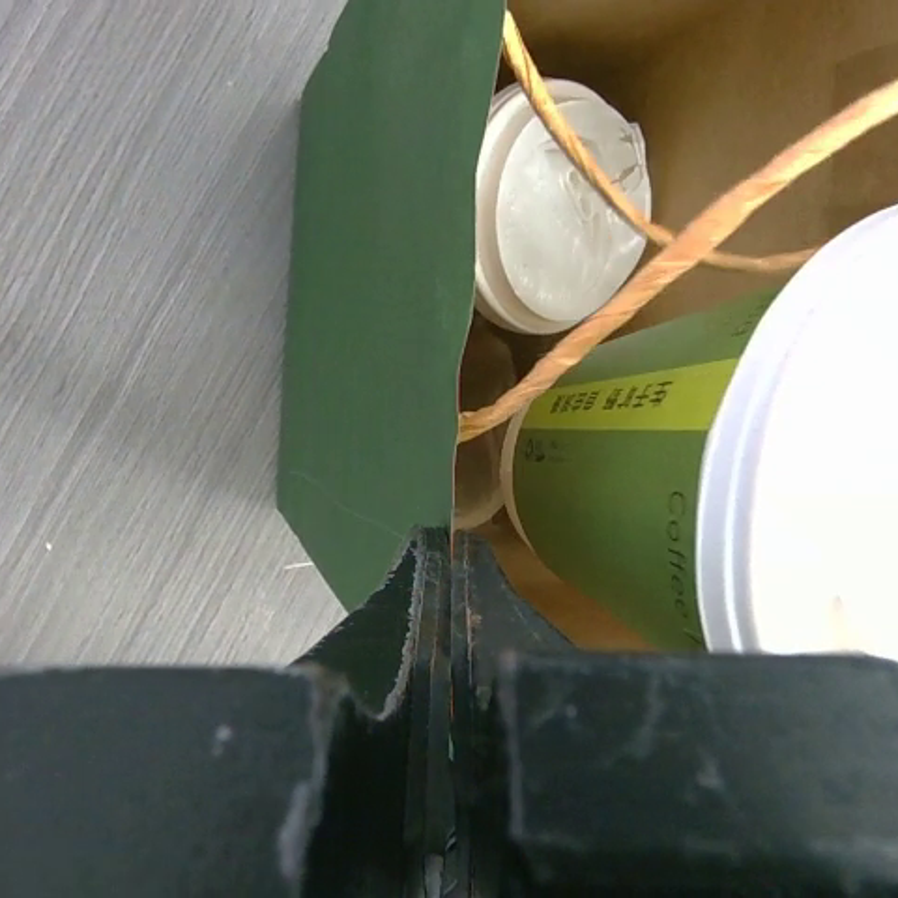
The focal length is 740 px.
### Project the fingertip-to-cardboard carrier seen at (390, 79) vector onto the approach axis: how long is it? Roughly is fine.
The fingertips would come level with the cardboard carrier seen at (390, 79) after a forward move of 11 cm.

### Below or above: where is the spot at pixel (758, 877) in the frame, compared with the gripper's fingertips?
The spot at pixel (758, 877) appears below the gripper's fingertips in the frame.

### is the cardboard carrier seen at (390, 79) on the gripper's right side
no

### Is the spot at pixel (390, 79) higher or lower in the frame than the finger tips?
The spot at pixel (390, 79) is higher in the frame.

